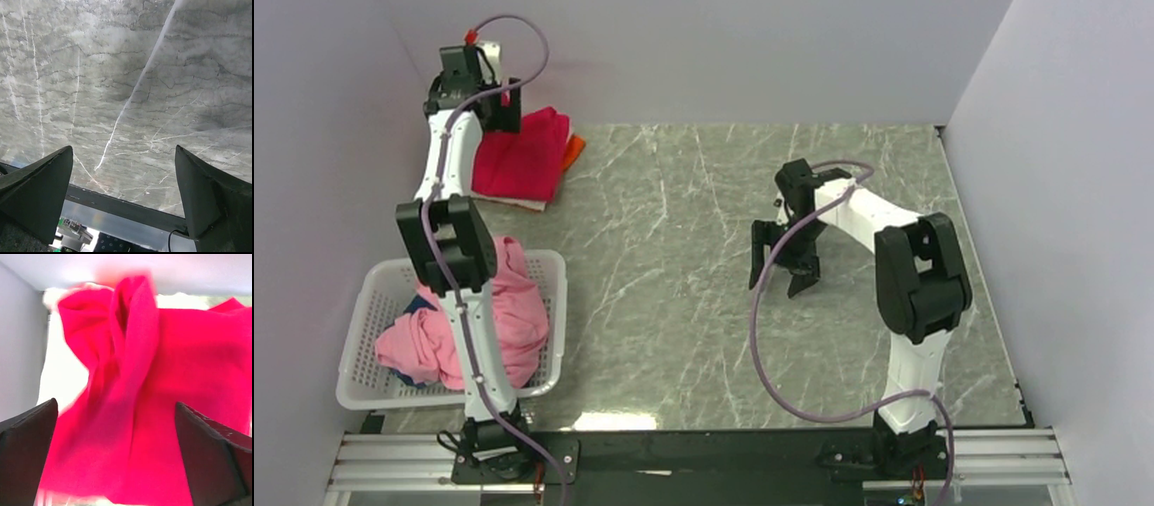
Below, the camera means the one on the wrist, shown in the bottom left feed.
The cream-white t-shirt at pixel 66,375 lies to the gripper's left.
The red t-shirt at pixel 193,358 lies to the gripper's right.
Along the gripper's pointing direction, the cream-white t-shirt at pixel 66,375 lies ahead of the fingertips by 9.5 cm.
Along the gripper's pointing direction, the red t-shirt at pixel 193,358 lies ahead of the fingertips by 5.7 cm.
